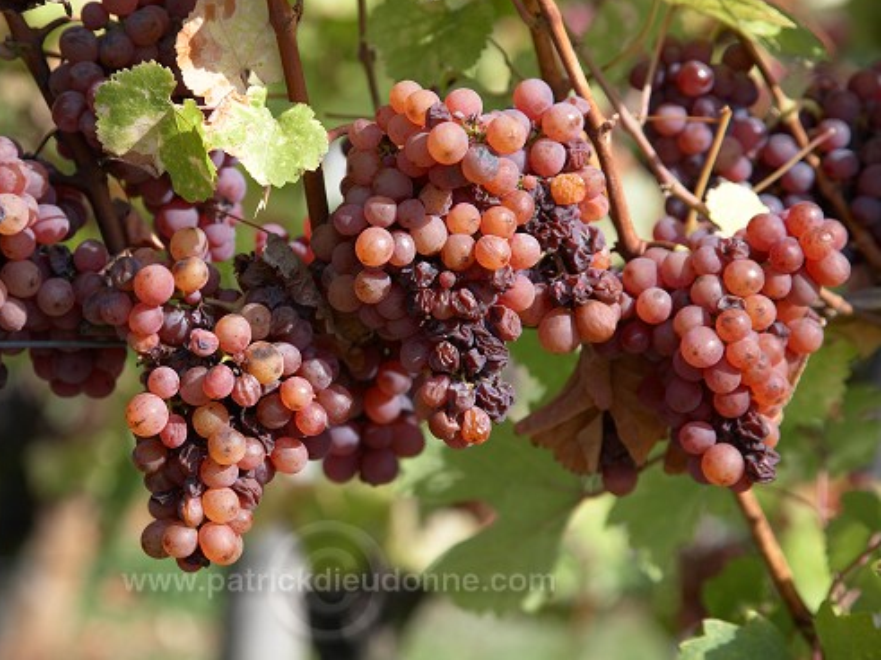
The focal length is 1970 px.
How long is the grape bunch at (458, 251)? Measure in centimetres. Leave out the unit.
14.2
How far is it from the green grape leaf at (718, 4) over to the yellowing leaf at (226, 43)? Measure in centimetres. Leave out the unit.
21.2
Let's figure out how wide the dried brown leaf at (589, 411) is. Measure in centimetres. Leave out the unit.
4.9
